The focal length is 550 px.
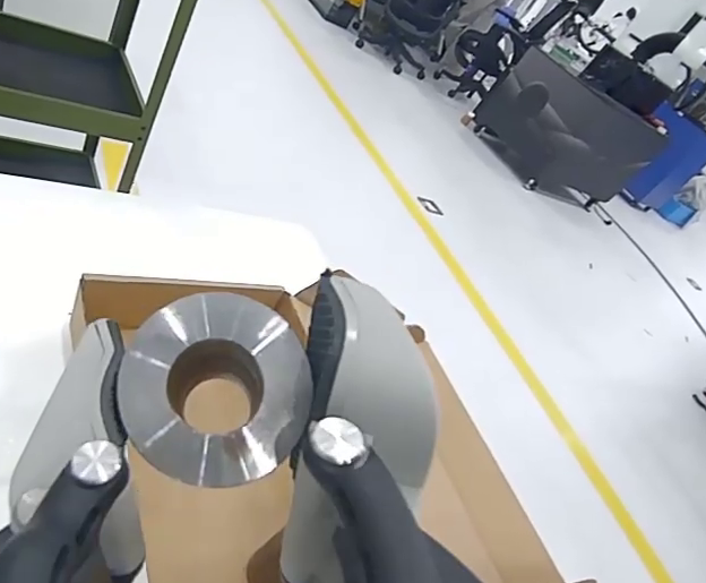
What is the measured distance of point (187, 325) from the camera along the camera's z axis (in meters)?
0.107

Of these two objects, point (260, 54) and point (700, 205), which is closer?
point (260, 54)

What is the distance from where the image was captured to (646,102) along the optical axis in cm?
361.8

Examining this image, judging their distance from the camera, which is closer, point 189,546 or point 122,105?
point 189,546

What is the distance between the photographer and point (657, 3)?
3.743 metres

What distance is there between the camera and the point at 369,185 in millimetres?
2455

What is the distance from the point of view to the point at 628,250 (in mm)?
3731

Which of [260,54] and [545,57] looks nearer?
[260,54]

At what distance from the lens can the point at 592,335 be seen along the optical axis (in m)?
2.567

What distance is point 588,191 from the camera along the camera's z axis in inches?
149.72

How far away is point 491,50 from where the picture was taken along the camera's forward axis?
4.215 m

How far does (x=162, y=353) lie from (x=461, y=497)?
0.555m

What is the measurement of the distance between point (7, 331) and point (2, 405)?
7.7cm

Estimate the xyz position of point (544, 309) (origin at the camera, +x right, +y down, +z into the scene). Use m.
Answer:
(0.795, 0.080, 2.504)

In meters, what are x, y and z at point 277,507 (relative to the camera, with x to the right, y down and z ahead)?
(-0.065, 0.183, 0.448)

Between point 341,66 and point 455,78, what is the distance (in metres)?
1.378

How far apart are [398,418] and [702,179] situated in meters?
5.437
